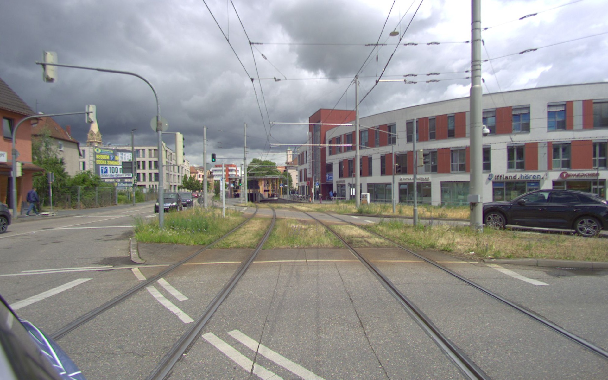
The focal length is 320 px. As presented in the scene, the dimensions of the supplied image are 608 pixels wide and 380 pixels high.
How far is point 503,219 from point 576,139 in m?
28.8

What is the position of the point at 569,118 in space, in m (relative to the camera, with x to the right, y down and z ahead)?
(27.72, -6.96, 32.36)

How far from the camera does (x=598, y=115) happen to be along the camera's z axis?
31821mm

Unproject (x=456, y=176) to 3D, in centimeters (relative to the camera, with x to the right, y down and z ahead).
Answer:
(1858, -145, 3730)

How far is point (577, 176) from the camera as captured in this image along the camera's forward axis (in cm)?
3215

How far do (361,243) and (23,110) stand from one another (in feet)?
80.9

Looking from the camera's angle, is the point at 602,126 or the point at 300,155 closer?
the point at 602,126

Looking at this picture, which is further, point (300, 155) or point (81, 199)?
point (300, 155)

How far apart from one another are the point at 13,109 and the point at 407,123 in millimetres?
38628

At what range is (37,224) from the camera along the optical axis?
57.7 feet

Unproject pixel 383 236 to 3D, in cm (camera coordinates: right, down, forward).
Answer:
(320, 176, 1208)

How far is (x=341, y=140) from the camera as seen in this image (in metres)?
51.6

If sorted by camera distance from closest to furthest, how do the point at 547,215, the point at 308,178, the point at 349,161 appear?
1. the point at 547,215
2. the point at 349,161
3. the point at 308,178

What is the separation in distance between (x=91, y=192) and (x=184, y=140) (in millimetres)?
25118

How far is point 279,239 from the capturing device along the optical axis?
11.0 m

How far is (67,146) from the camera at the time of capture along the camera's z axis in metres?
58.3

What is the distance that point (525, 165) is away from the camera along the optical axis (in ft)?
111

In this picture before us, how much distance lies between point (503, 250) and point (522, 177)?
31.9 meters

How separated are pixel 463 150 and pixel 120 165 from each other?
44406 millimetres

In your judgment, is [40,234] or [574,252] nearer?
[574,252]

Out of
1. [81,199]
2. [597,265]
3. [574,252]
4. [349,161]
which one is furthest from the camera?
[349,161]

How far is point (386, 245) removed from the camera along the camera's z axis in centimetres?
1009

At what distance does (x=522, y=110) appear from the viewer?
33919 millimetres
